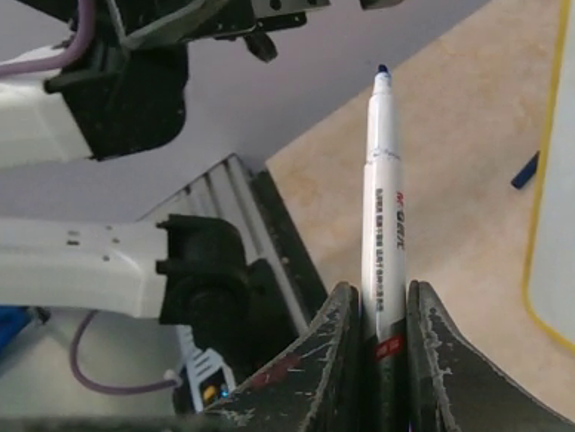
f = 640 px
Question: I wonder if pixel x=165, y=28 is further away from the camera than pixel x=181, y=116. Yes or no?
Answer: no

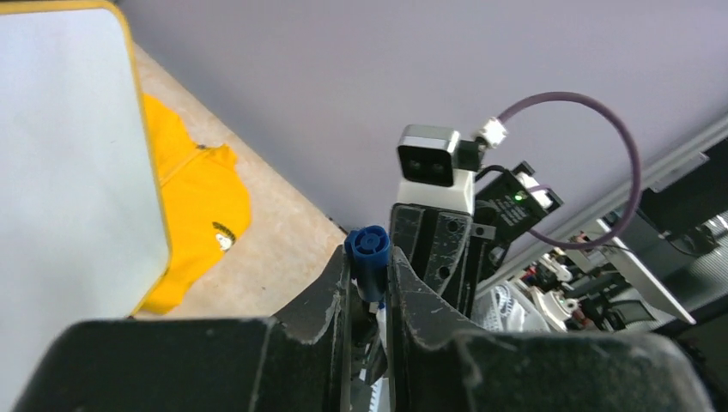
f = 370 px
Question: I wonder if pixel x=488, y=53 is further away from the camera than pixel x=691, y=169. Yes or no?
Answer: no

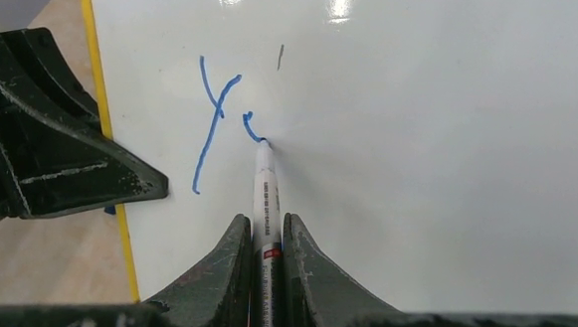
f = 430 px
Question: I wonder if pixel x=62, y=294 is further away from the camera than pixel x=122, y=231. Yes or no?
Answer: yes

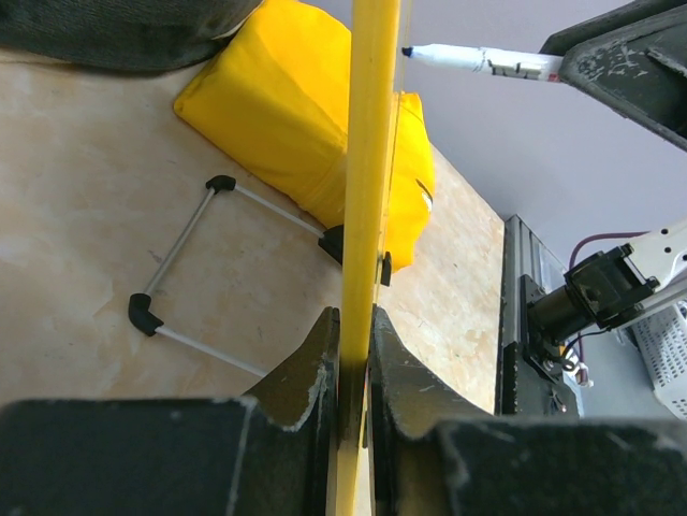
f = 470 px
Question: I wonder if pixel x=131, y=191 is further away from the camera than pixel x=73, y=356. Yes or no?
Answer: yes

